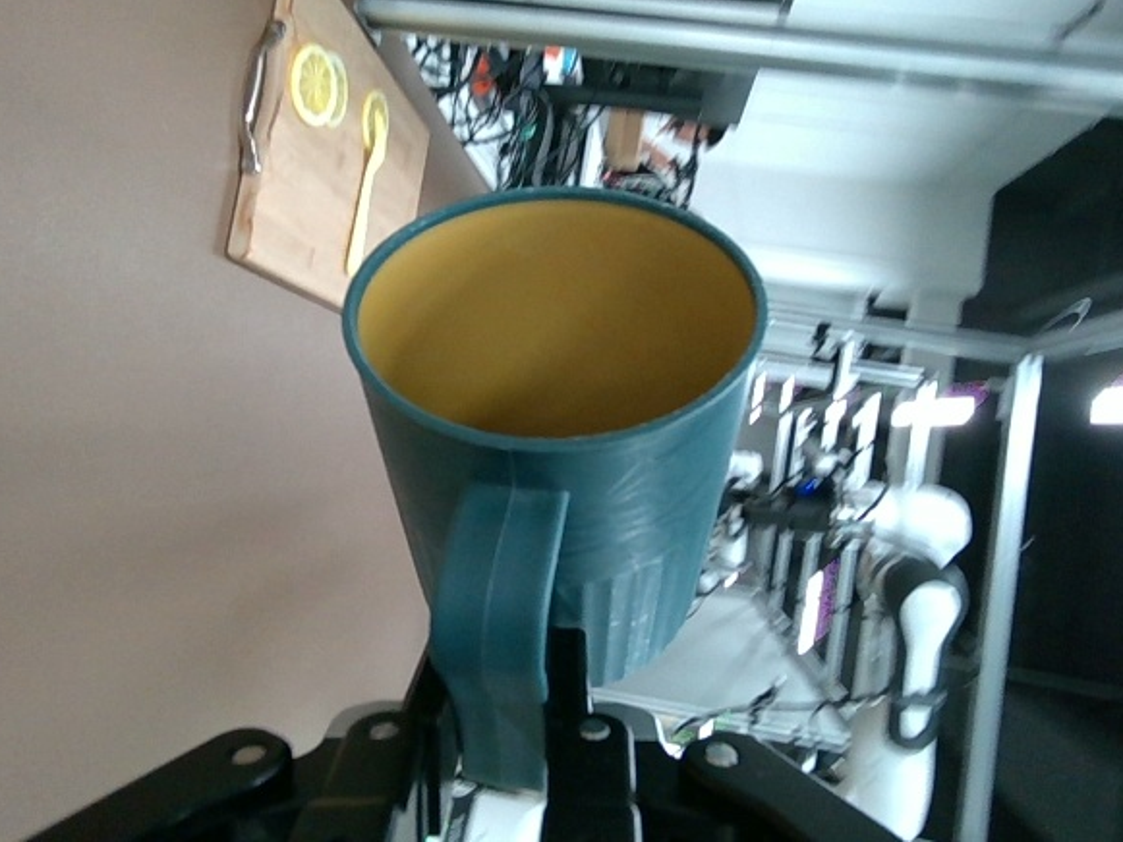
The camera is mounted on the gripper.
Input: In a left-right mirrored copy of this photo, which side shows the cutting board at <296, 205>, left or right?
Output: right
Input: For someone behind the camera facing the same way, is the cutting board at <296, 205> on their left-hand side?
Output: yes
